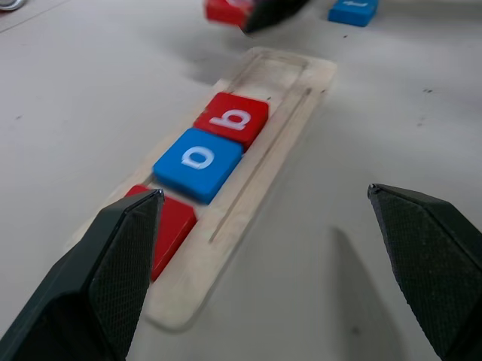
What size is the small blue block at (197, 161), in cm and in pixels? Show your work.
True span ≈ 3.3 cm
Opposite edges: (177, 190), (216, 135)
Apparent span = √((216 - 177)² + (190 - 135)²) = 67 px
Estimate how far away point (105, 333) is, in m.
0.060
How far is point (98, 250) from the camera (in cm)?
6.3
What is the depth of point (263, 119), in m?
0.152
